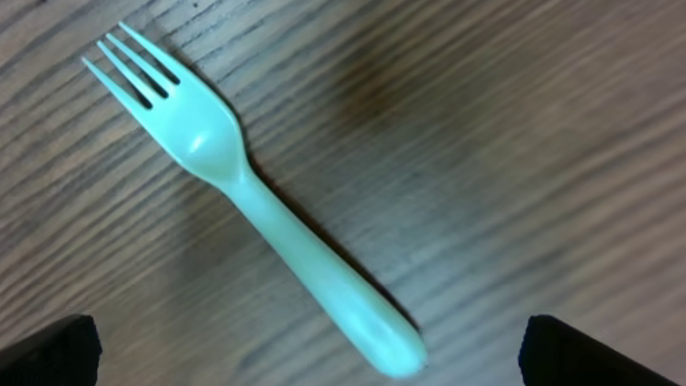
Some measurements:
So how far away from us is the spot at pixel [243, 265] in this picture? No need to be exact.
Answer:
6 inches
How far into the scene is the spot at pixel [67, 87], counting from the camera? No need to be exact.
Answer:
5 inches
At what distance from the camera does the spot at pixel [158, 187] appear? No need to be exact.
Answer:
6 inches
Camera-to-spot at pixel [534, 116] range? No need to be exact.
Answer:
6 inches
